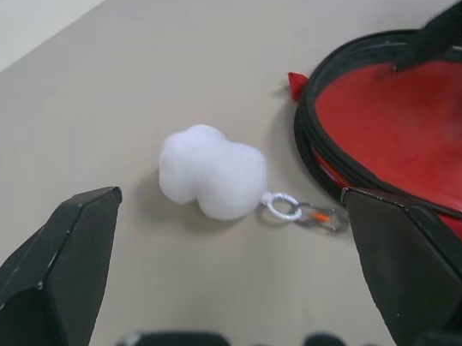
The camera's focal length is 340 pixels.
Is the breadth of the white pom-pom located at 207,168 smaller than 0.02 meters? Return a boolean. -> False
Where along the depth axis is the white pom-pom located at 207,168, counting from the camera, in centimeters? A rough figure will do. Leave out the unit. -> 19
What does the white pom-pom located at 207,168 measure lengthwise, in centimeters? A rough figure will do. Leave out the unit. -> 7
